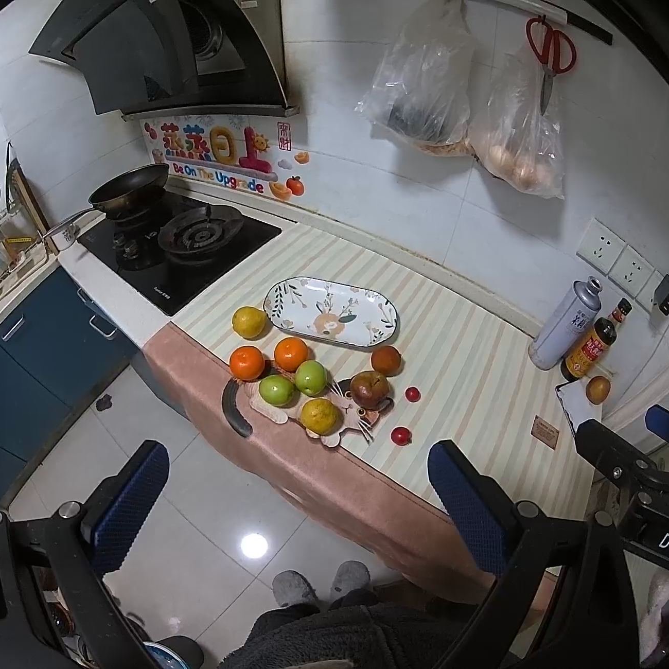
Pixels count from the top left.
estimated width of the green apple at <310, 377>: 5.6 centimetres.
distance from the plastic bag at <416, 96> to the oval plate at <304, 305>: 47.6 centimetres.
length of the oval plate: 28.1 centimetres.
the plastic bag at <416, 96> z distance from camera: 35.4 centimetres.
estimated depth of the green apple at <310, 377>: 52.7 centimetres.
the oval plate camera range: 67.4 centimetres.
the big lemon at <247, 321>_width: 6.4 centimetres.
